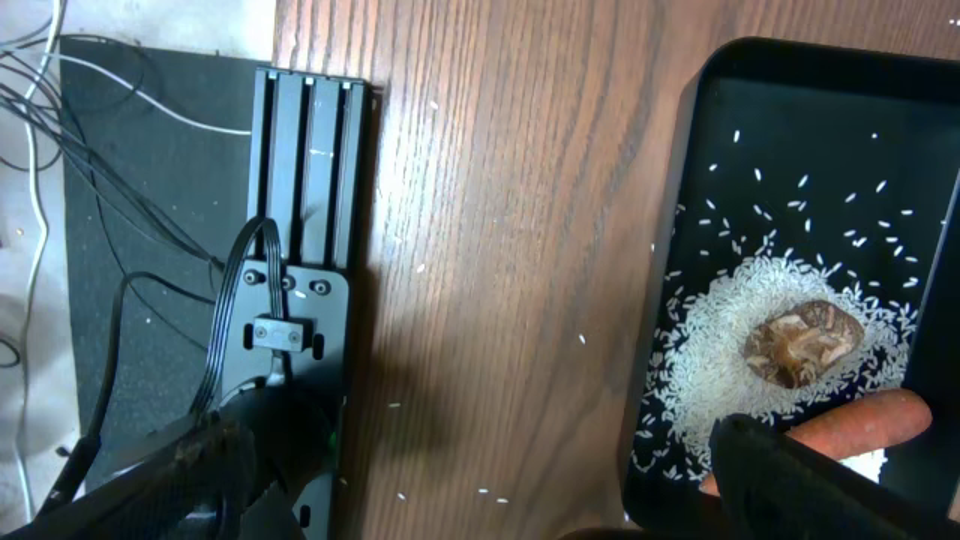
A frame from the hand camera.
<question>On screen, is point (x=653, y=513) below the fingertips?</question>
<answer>Yep.</answer>
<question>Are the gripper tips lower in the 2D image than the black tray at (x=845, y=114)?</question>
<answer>Yep.</answer>
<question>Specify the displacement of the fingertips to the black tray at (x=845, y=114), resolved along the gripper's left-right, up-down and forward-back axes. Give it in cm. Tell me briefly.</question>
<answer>Travel 20.4 centimetres right, 3.2 centimetres up and 21.3 centimetres forward.</answer>
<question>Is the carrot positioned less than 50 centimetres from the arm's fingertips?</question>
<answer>yep</answer>
